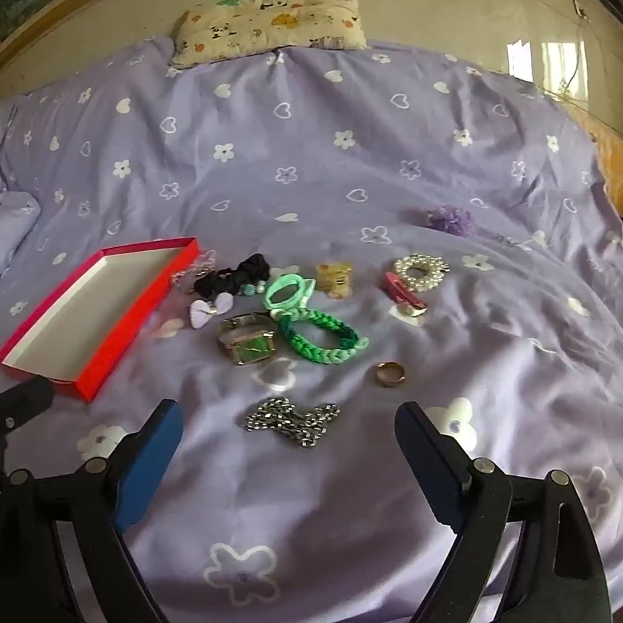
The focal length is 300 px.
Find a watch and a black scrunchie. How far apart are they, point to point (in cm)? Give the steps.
Watch: at (254, 346), depth ≈ 24.6 cm
Black scrunchie: at (254, 270), depth ≈ 31.6 cm
Difference in the image plane ≈ 7.4 cm
Depth difference = 31.6 - 24.6 = 7.0 cm
Straight-line distance = √(difference in the image plane² + depth difference²) = √(7.4² + 7.0²) = 10.2 cm
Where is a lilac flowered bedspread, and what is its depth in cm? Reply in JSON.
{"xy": [300, 157], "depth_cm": 54.1}
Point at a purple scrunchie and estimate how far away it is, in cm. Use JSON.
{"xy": [448, 219], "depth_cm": 37.7}
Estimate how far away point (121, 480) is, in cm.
6.3
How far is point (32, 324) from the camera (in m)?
0.325
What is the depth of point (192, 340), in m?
0.279
